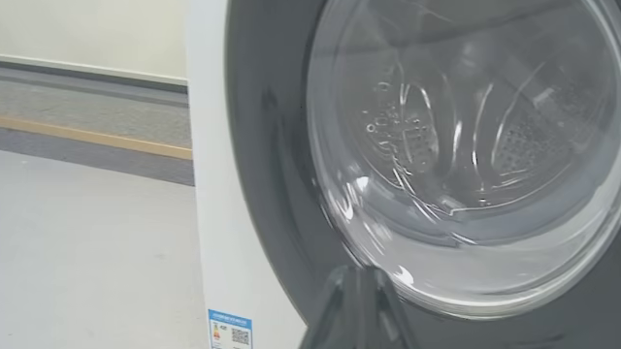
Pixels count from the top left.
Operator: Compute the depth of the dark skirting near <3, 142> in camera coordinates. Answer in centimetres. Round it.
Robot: 155 centimetres.
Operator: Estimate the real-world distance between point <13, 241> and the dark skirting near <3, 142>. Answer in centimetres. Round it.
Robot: 56 centimetres.
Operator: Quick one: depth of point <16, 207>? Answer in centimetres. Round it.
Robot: 126 centimetres.
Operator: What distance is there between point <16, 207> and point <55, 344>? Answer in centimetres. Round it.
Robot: 56 centimetres.
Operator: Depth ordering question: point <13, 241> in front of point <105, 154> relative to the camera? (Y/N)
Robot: Y.
